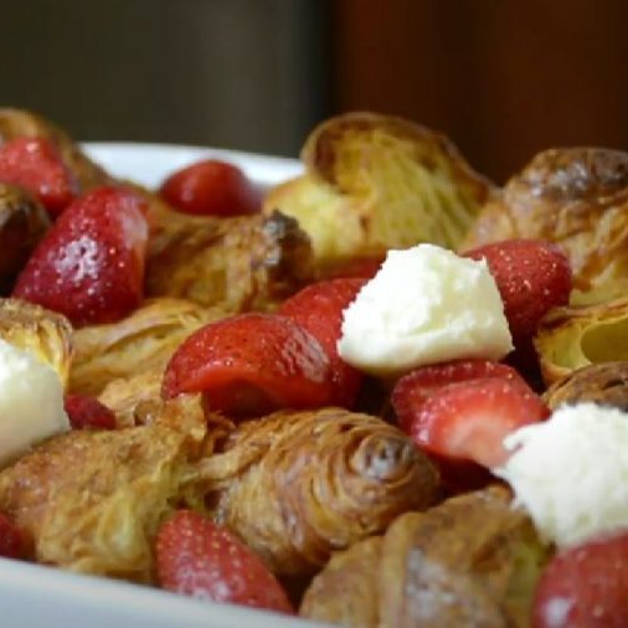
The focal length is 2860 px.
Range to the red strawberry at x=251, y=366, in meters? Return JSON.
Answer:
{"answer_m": 0.590}
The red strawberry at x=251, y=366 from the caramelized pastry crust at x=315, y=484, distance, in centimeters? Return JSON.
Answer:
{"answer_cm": 5.0}
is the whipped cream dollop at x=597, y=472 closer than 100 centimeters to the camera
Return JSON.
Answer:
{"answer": true}
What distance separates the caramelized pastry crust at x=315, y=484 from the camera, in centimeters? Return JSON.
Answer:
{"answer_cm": 54.8}
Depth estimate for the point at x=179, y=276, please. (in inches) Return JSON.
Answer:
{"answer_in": 27.8}
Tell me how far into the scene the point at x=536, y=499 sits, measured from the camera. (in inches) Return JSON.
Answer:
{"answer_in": 20.6}
